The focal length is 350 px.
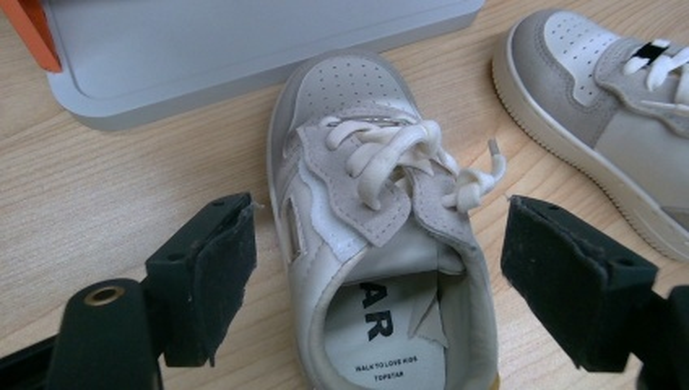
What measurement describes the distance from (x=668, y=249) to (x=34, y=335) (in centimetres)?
29.5

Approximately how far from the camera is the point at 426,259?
11.0cm

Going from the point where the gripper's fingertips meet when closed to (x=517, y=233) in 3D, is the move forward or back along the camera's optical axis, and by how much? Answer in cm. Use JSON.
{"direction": "back", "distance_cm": 2.8}

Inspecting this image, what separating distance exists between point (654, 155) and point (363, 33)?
156mm

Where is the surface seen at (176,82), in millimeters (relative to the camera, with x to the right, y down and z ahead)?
(-82, -55, 170)

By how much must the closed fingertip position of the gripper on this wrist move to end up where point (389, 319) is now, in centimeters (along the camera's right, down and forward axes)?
(0.7, 3.9, 2.0)

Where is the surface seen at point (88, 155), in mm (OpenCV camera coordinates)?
(-118, -19, 161)

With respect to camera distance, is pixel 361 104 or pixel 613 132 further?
pixel 613 132

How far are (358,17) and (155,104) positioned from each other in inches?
4.68

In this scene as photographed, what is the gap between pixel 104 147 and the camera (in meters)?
0.164

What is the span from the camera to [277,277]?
0.157 metres

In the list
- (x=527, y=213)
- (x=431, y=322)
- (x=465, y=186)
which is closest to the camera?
(x=527, y=213)

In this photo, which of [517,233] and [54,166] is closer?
[517,233]

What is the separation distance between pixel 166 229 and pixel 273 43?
10.9 cm

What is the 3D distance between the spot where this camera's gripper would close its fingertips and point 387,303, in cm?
4.0

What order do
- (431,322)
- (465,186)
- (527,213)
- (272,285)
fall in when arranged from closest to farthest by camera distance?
(527,213) → (465,186) → (431,322) → (272,285)

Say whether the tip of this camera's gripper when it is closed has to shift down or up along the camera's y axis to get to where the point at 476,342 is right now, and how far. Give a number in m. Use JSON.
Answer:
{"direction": "down", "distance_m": 0.041}

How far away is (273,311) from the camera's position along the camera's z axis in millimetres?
152

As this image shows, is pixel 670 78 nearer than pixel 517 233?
No

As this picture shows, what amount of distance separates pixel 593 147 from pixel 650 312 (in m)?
0.145

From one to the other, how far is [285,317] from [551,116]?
0.168 meters

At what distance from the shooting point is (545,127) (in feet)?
0.624

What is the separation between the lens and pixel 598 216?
0.630 ft

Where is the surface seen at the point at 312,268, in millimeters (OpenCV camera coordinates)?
(-9, 22, 104)

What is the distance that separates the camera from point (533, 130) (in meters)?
0.198

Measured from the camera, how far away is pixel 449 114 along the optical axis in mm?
199

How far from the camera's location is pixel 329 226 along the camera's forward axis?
10.7 cm
